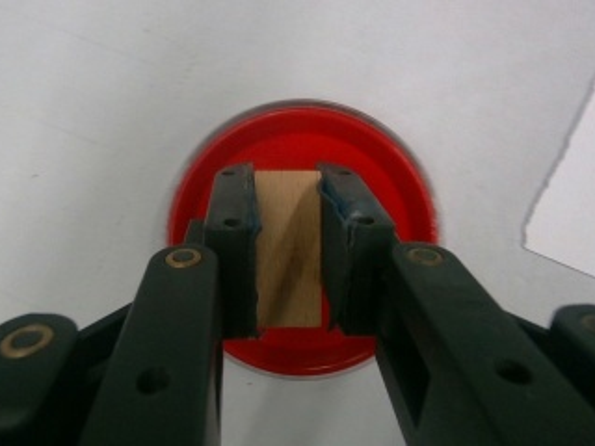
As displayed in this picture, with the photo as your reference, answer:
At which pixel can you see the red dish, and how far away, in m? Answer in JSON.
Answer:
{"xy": [296, 147], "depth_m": 0.113}

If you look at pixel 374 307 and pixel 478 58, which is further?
pixel 478 58

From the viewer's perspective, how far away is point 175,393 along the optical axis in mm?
42

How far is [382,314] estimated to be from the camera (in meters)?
0.07

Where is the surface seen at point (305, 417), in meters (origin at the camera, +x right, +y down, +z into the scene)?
(0.002, 0.062, 0.130)

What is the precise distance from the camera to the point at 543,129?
0.12m

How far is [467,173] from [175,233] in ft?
0.29

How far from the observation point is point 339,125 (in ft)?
0.36

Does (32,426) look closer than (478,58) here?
Yes

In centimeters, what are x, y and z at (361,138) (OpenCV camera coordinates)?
(1.7, -2.3, 11.2)

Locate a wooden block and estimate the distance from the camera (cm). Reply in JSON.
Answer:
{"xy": [289, 249], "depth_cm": 8.7}

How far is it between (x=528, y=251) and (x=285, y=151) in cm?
7.9

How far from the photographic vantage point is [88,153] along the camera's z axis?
0.410 feet

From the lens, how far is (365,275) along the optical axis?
7.1cm

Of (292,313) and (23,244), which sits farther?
(23,244)

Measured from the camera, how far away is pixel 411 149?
4.91 inches

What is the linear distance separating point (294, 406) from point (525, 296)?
79 millimetres

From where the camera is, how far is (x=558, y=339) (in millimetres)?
60
